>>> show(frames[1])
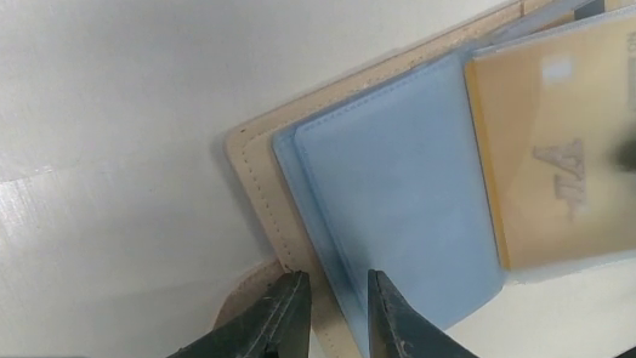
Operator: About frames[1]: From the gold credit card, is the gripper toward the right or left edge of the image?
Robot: left
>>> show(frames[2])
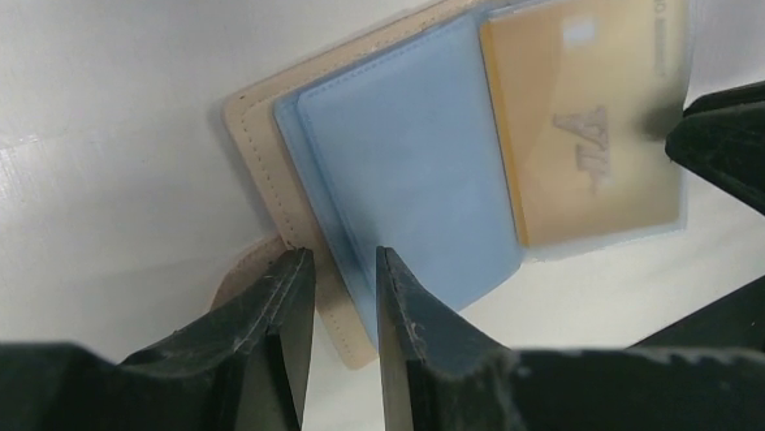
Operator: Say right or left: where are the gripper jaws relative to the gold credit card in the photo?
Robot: left
